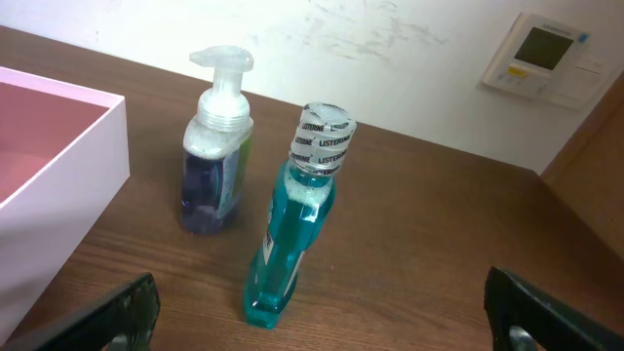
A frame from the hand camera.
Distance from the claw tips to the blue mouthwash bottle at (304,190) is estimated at 3.7 in.
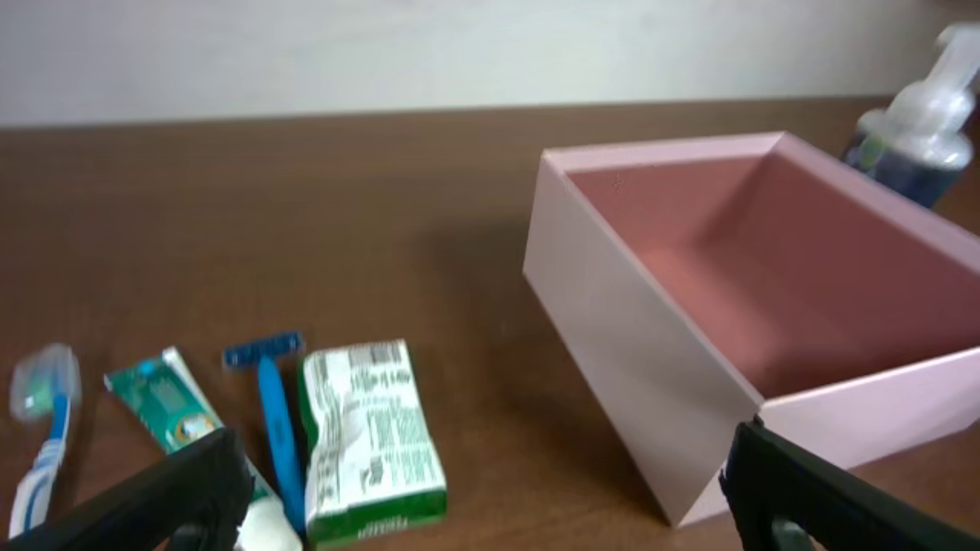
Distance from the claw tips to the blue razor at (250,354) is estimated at 8.6 in.
